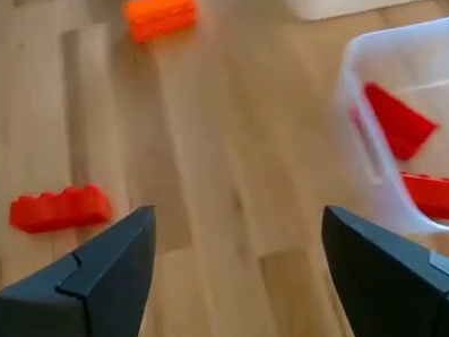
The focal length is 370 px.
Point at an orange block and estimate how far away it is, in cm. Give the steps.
Position in the image: (160, 14)
Endpoints: (129, 24), (195, 3)
Apparent size = √((195 − 129)² + (24 − 3)²) = 69 px
Actual size ≈ 6.3 cm
Depth = focal length × actual size ÷ apparent size = 370 × 6.3 ÷ 69 = 33.8 cm
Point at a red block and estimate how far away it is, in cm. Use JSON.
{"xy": [448, 200], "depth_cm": 25.8}
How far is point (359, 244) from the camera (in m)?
0.083
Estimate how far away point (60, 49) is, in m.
0.349
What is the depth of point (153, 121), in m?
0.319
